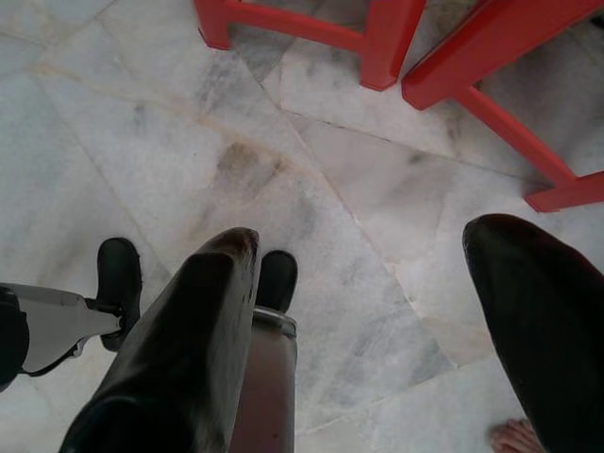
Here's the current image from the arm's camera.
The front-to-back separation from the stool legs at pixel (382, 39) back to the surface at (242, 216) is 17 cm.
The distance from the camera to the surface at (177, 240) is 66 cm.
The depth of the surface at (99, 266) is 64 cm.
Going straight from the stool legs at pixel (382, 39) to the surface at (99, 266) covers 56 cm.
Looking through the camera, the surface at (241, 197) is about 66 cm away.
From the viewpoint of this photo, the surface at (420, 137) is 64 cm away.
